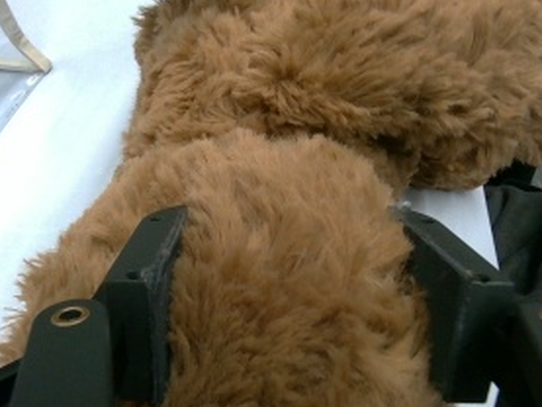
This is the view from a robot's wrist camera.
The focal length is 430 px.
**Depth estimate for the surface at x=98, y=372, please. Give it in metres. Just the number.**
0.053

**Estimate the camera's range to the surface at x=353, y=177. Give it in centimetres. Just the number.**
11.2

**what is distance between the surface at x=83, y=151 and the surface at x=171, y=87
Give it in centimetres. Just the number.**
12.3

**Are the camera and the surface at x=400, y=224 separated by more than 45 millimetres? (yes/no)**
Yes.

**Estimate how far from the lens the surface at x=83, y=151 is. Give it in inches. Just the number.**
10.3

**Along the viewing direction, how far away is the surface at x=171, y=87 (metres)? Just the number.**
0.170

